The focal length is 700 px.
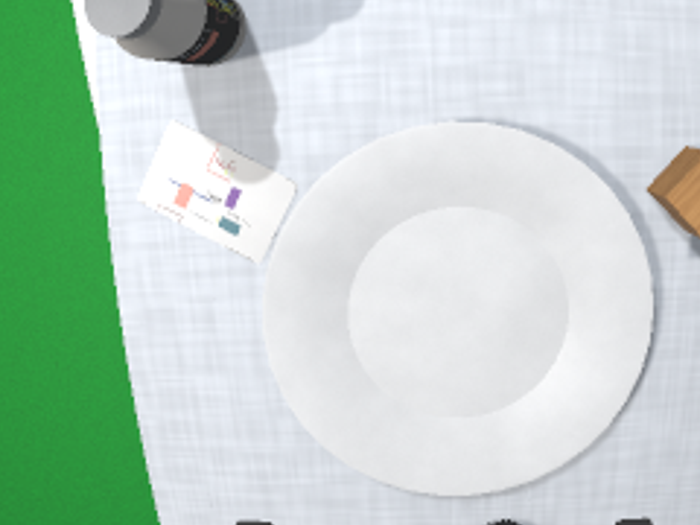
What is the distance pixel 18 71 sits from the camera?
1326 millimetres

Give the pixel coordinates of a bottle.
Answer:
(164, 16)

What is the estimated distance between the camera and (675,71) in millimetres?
365

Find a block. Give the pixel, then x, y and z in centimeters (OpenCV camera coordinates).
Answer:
(698, 193), at (18.7, -3.7, 34.5)

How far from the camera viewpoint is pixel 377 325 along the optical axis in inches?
16.27

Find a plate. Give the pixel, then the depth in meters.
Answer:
(456, 307), 0.406 meters

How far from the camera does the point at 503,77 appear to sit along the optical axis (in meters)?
0.377

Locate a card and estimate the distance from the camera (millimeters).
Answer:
(217,191), 408 millimeters
